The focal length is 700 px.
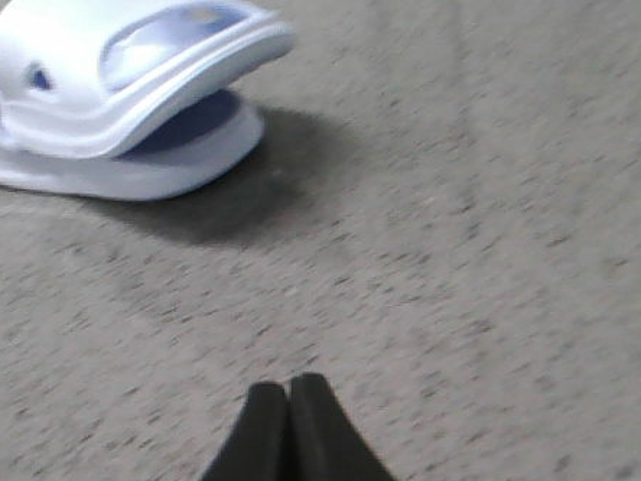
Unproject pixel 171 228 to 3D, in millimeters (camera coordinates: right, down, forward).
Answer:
(-66, -5, 312)

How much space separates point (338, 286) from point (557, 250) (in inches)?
2.93

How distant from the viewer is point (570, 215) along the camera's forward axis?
25.0 centimetres

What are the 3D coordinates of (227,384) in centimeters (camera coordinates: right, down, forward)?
(-3.0, 4.7, 22.8)

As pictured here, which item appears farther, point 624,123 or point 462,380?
point 624,123

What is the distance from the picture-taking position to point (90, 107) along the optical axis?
0.263 meters

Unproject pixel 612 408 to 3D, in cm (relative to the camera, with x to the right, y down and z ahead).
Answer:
(7.5, 4.3, 18.7)

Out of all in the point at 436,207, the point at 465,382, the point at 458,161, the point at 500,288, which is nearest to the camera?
the point at 465,382

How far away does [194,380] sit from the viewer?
0.767ft

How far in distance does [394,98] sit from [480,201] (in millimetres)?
101

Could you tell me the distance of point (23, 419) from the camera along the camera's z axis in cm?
24.0

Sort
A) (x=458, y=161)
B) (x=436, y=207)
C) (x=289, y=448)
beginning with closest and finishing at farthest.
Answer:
(x=289, y=448)
(x=436, y=207)
(x=458, y=161)

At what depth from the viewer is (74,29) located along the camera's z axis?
27.2cm

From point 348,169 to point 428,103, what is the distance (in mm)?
58

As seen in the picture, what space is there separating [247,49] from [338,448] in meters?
0.195

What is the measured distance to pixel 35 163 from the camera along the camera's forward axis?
0.353 meters

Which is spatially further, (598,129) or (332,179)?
(332,179)

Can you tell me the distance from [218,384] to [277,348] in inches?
0.89

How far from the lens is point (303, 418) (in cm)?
9.7

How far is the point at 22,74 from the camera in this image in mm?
296

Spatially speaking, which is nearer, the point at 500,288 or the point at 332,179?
the point at 500,288

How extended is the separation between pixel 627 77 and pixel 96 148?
0.223 metres

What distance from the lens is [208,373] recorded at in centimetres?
23.5
